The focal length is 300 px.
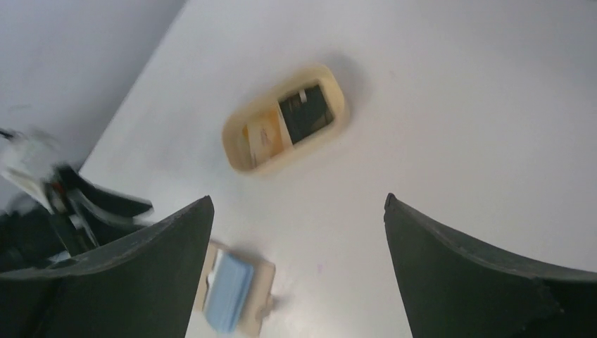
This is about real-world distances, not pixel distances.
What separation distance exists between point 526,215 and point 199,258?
344 millimetres

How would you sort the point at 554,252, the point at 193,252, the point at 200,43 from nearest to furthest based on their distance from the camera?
the point at 193,252 < the point at 554,252 < the point at 200,43

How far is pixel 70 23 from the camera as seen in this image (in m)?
0.541

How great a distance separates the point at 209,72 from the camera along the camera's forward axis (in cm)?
54.1

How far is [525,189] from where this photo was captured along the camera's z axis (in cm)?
32.6

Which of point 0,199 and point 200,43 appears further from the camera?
point 0,199

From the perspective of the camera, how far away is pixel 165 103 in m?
0.574

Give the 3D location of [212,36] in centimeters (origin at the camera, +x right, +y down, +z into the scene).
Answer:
(-16.3, -24.4, 55.4)

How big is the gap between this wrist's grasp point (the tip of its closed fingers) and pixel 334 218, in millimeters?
266

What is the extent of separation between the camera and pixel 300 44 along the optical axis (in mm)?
473

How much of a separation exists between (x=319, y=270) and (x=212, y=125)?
295 millimetres

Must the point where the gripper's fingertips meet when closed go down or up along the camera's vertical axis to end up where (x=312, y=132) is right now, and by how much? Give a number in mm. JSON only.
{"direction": "up", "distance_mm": 69}

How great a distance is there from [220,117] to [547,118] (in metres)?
0.448

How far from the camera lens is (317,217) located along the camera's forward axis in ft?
1.364

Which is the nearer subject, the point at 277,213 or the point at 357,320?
the point at 357,320

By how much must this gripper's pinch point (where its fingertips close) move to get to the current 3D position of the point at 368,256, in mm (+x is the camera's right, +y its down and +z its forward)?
(86, 93, 231)

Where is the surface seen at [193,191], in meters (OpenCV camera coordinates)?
(-0.180, 0.037, 0.510)

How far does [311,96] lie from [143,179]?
357mm

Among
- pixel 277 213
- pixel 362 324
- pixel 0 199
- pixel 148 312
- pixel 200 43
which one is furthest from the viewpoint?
pixel 0 199

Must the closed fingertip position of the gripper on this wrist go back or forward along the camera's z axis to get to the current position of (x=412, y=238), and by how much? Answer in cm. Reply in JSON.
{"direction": "back", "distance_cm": 3.7}

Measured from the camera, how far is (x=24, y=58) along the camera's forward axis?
0.527 m

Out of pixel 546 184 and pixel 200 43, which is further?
pixel 200 43

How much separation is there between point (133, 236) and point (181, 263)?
0.84 inches

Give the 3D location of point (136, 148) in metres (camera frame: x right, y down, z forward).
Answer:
(-0.320, -0.041, 0.586)

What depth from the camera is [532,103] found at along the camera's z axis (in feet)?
1.102

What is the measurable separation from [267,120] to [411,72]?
0.213 meters

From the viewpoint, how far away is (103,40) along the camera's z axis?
23.39 inches
